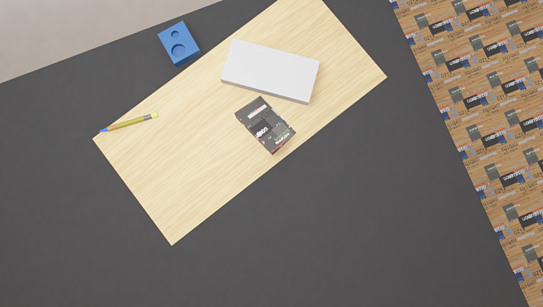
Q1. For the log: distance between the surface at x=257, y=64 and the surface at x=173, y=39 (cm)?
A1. 17

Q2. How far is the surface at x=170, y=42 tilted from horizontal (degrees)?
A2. 1

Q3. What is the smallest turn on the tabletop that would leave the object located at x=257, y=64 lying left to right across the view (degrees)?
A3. 15

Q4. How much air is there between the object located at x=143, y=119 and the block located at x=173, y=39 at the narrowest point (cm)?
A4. 10

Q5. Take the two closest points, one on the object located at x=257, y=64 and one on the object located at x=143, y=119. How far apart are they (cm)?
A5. 14

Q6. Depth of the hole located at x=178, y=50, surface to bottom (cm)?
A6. 1

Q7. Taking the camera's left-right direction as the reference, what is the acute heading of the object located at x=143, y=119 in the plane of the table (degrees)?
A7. 17

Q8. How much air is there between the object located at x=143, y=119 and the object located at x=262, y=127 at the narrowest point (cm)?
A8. 15

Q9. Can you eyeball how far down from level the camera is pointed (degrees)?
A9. 82

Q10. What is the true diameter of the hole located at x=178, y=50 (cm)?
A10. 3

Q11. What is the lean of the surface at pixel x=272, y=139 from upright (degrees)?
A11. 57

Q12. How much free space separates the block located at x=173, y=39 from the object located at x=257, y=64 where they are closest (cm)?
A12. 6

